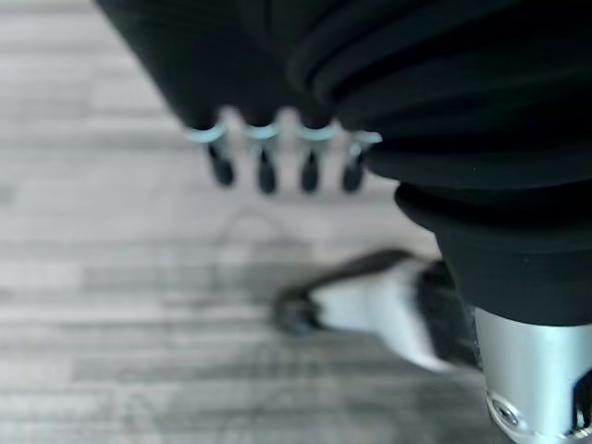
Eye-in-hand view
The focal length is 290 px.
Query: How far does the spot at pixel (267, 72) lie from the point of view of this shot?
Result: 8.7 cm.
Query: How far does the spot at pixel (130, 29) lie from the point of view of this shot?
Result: 7.3 cm.
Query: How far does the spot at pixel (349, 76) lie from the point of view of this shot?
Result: 6.8 cm.
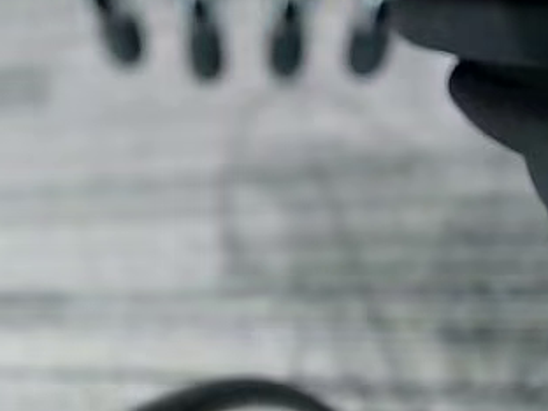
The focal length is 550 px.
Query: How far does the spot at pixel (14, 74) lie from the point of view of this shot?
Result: 38.0 cm.
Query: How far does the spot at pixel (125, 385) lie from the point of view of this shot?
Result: 31.8 cm.
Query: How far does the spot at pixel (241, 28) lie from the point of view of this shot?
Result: 34.3 cm.
